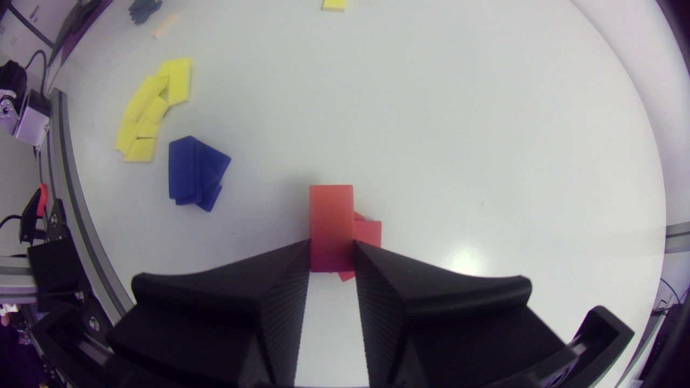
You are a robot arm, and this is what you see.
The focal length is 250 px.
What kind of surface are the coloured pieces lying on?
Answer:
They are lying on a smooth, white tabletop.
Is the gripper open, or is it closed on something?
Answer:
The gripper is closed on a block.
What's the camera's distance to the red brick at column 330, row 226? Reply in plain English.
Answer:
0.136 metres or so.
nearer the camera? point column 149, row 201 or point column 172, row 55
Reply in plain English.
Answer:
Point column 149, row 201 is in front.
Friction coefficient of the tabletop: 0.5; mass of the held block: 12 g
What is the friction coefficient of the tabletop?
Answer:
It is 0.5.
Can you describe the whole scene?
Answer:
A black two-fingered gripper holds a red block above a white surface, with more red pieces just beneath it. To the left are a cluster of yellow pieces and a small pile of dark blue ones, and a few other small pieces lie near the top edge. Metal framing and equipment can be seen around the sides.
